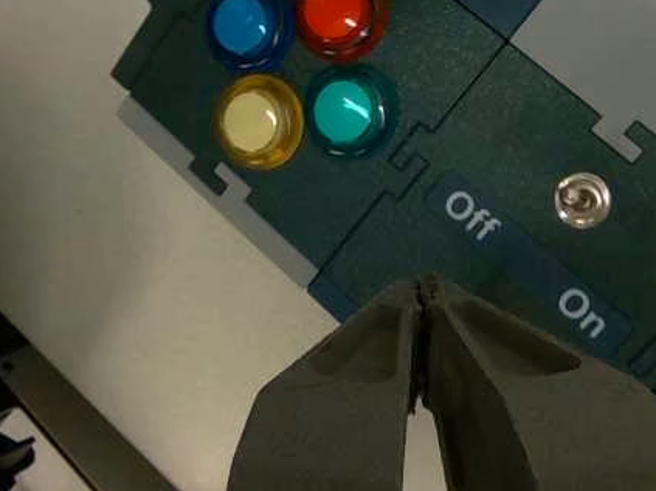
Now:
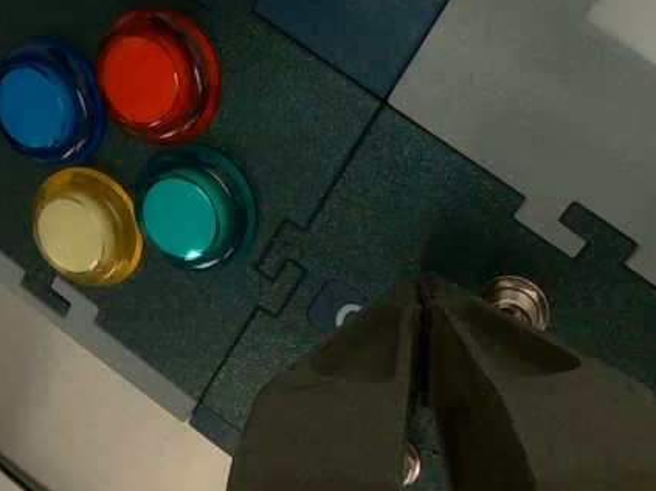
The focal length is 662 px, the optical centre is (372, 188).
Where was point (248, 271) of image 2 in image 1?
[382, 162]
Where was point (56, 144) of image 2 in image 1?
[252, 54]
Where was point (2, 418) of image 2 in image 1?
[78, 342]
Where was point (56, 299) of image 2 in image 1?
[215, 181]
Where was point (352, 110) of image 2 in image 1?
[483, 46]
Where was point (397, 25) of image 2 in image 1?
out of view
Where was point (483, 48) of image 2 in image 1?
[582, 8]
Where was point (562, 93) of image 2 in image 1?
[635, 43]
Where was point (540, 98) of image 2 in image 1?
[619, 45]
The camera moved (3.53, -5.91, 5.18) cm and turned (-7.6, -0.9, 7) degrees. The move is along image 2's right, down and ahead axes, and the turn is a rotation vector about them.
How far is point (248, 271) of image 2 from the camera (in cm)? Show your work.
Same point in image 1: (382, 162)
Lens distortion: small
Corrected for the turn = (382, 162) rotated by (7.6, 0.9, -7) degrees = (384, 72)
Shift in y = 72 - 271 = -199 px
Pixels from centre = 72 - 188 = -116 px
Depth = (focal length × move down - pixels from centre × move ahead) / shift = (662 × (-5.91) - (-116) × 5.18) / (-199) = (-3912.42 - (-600.88)) / (-199) = -3311.54 / (-199) = 16.6 cm
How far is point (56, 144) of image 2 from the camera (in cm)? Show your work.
Same point in image 1: (252, 54)
Lens distortion: small
Corrected for the turn = (252, 54) rotated by (7.6, 0.9, -7) degrees = (237, -24)
Shift in x = 237 - 56 = 181 px
Pixels from centre = 237 - 372 = -135 px
Depth = (focal length × move right - pixels from centre × move ahead) / shift = (662 × 3.53 - (-135) × 5.18) / 181 = (2336.86 - (-699.3)) / 181 = 3036.16 / 181 = 16.8 cm
